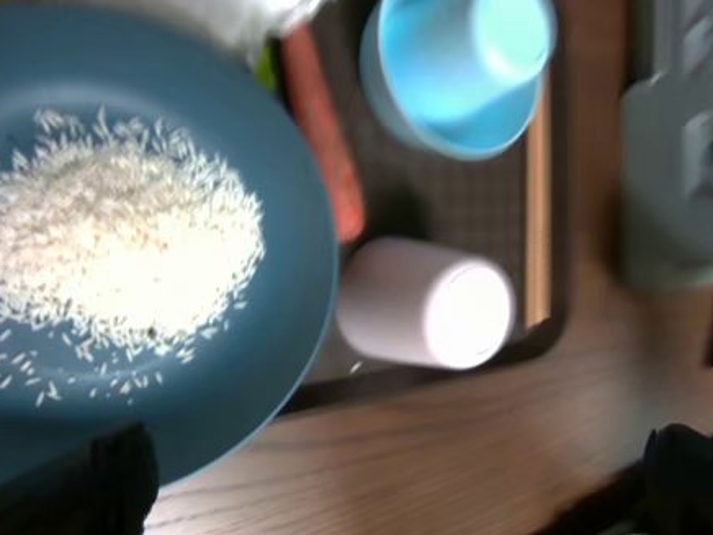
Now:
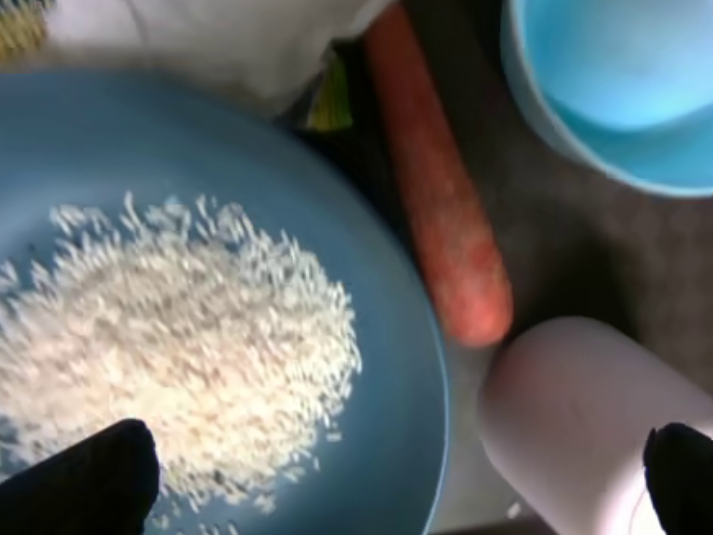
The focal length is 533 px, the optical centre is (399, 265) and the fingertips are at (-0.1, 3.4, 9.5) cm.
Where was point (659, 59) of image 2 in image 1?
[450, 73]
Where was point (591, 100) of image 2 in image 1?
[412, 96]
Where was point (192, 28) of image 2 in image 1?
out of view
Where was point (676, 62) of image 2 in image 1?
[455, 77]
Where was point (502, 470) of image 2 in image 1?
[352, 336]
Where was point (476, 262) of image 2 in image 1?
[346, 184]
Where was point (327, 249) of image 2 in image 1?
[250, 167]
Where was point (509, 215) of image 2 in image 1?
[361, 165]
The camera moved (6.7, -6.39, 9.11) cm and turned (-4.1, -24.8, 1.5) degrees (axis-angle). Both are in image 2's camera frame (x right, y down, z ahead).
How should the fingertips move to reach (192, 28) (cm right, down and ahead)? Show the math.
In image 1: out of view, so can't triangulate
Depth by eye ≈ 16.6 cm
Right of the camera = (x - centre x) · depth / focal length = (192 - 399) · 16.6 / 533 = -6.4 cm
Down from the camera = (y - centre y) · depth / focal length = (28 - 265) · 16.6 / 533 = -7.4 cm
From the fingertips = (right, down, depth) - fingertips = (-6.4, -7.4, 16.6) - (-0.1, 3.4, 9.5) = (-6.3, -10.8, 7.1) cm
Would the fingertips close on that exact spot? no
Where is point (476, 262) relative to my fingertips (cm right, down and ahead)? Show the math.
In image 1: (346, 184)
Lens distortion: small
Corrected for the turn = (346, 184) rotated by (4.1, 24.8, -1.5) degrees = (582, 137)
Parallax in y = 137 - 262 = -125 px
Pixels from centre = 137 - 265 = -128 px
Depth = (focal length · move down - pixels from centre · move ahead) / parallax = (533 · (-6.39) - (-128) · 9.11) / (-125) = (-3405.87 - (-1166.08)) / (-125) = -2239.79 / (-125) = 17.9 cm
Right of the camera = (x - centre x) · depth / focal length = (476 - 399) · 17.9 / 533 = 2.6 cm
Down from the camera = (y - centre y) · depth / focal length = (262 - 265) · 17.9 / 533 = -0.1 cm
From the fingertips = (right, down, depth) - fingertips = (2.6, -0.1, 17.9) - (-0.1, 3.4, 9.5) = (2.7, -3.5, 8.4) cm
Would the fingertips close on that exact spot? no
